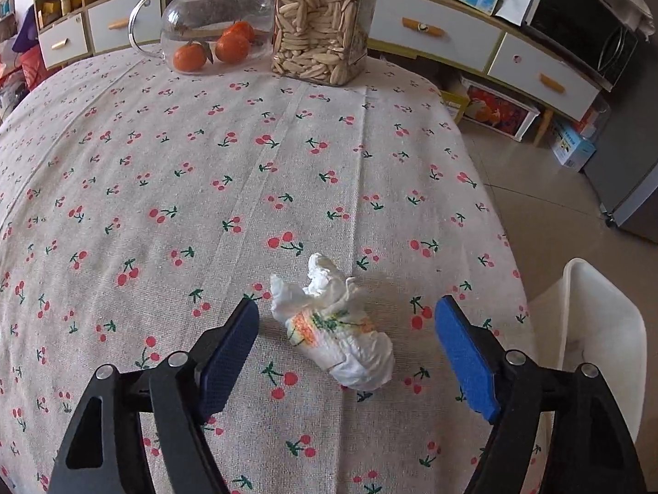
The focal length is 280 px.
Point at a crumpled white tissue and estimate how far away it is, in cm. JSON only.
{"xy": [334, 324], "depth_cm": 9.8}
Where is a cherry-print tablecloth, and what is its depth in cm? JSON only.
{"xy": [169, 201], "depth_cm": 14.7}
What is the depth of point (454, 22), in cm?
59.1
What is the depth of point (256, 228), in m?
0.147
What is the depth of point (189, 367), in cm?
6.5
